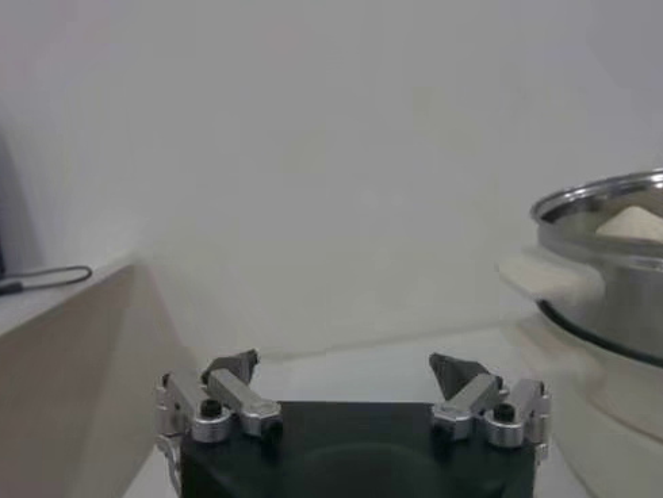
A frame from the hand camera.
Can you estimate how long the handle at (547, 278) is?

Approximately 7.0 centimetres

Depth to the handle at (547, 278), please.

Approximately 29.2 centimetres

